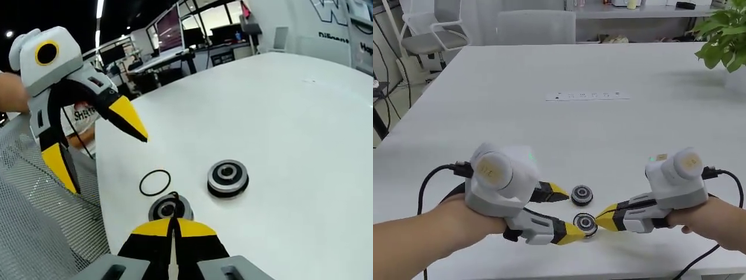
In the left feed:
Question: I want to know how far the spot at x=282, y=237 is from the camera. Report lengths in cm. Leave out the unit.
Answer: 9.9

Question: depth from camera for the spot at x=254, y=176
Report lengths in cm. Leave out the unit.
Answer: 16.5

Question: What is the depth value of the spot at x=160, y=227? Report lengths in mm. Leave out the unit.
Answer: 83

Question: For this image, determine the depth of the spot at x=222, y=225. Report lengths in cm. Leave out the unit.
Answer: 12.9

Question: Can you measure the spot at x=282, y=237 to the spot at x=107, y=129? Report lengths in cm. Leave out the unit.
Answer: 43.7

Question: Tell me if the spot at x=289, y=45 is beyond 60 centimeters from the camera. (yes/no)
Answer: Yes.

